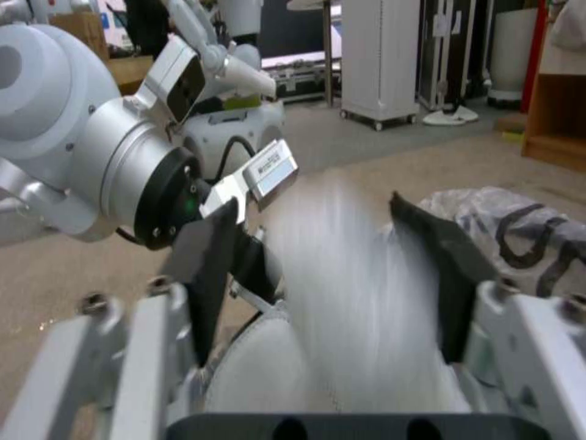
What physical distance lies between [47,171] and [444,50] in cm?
239.6

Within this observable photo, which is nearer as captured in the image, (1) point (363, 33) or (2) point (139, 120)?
(2) point (139, 120)

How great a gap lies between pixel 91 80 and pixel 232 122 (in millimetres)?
1272

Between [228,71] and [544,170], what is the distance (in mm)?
1374

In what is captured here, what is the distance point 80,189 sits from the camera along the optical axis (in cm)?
21.7

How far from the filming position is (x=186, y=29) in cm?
126.7

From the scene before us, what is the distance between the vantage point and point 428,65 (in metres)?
2.189

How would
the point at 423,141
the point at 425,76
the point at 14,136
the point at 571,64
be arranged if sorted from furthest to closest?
the point at 425,76 > the point at 423,141 > the point at 571,64 > the point at 14,136

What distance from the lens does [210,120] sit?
148.6 centimetres

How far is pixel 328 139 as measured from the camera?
192.6cm

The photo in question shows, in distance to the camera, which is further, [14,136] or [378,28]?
[378,28]

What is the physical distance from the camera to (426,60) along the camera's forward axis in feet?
7.228

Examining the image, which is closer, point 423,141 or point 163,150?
point 163,150

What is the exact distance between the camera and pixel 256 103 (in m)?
1.623

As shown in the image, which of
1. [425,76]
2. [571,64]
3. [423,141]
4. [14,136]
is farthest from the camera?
[425,76]

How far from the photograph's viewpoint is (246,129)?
1.429 metres

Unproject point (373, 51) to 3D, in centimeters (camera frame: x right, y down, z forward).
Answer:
(51.3, -82.1, 190.4)

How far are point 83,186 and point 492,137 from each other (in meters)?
1.901

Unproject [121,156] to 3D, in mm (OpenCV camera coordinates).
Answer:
(-123, -35, 212)

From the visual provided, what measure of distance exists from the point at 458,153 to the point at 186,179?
155.5cm

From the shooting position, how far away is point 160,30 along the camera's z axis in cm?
259.1

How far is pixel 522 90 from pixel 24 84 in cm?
252.9

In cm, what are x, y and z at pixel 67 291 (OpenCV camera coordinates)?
(-67.2, 15.6, 87.6)
